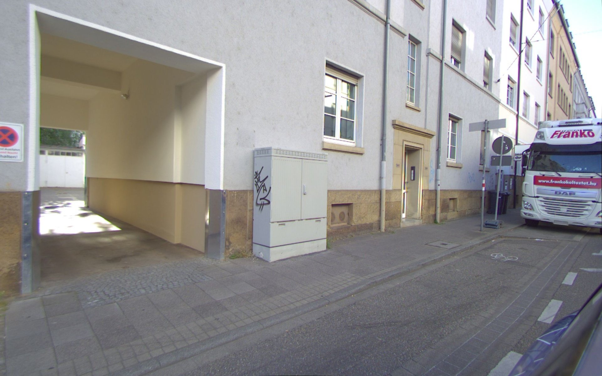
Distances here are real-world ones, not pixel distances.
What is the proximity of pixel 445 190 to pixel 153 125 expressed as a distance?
9.64m

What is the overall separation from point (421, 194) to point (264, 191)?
6.58m

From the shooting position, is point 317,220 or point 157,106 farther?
point 157,106

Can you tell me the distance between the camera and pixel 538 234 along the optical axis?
8979mm

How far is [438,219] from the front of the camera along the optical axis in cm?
1071

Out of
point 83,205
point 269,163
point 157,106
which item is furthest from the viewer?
point 83,205

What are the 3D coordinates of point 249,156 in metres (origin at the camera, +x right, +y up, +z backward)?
(-0.83, 0.48, -5.48)

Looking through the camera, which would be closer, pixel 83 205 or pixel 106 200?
pixel 106 200

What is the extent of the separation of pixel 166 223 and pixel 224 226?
221 centimetres

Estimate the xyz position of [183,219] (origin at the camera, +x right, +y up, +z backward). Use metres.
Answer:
(-2.29, -0.68, -6.29)

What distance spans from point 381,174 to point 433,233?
2043 millimetres

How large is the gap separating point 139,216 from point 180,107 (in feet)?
10.9

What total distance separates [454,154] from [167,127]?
10.9 meters

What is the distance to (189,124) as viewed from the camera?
5971mm

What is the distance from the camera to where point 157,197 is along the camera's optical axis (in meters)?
7.07

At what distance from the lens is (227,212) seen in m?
5.08

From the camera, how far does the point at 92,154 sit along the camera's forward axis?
11.9 m

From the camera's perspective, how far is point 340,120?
7418mm

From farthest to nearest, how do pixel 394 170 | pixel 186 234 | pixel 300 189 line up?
pixel 394 170 > pixel 186 234 > pixel 300 189

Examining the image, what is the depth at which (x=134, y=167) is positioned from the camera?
8.03 meters

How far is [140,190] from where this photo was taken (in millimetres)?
7964

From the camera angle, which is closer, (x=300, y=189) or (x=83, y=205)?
(x=300, y=189)

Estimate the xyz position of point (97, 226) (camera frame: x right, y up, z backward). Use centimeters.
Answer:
(-504, -101, -784)
